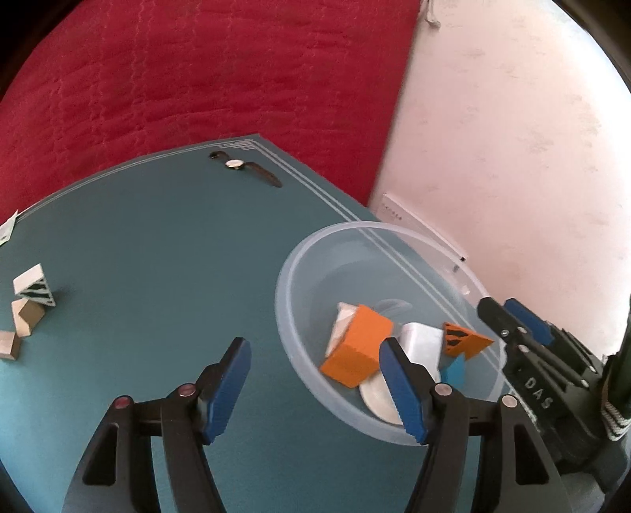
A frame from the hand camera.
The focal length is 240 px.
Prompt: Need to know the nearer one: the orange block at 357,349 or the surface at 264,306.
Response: the orange block at 357,349

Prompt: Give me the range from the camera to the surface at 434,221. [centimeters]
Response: ~77.1 centimeters

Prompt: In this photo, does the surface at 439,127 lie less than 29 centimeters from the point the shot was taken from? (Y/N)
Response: N

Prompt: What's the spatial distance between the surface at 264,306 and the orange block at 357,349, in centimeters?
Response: ~9.5 centimeters

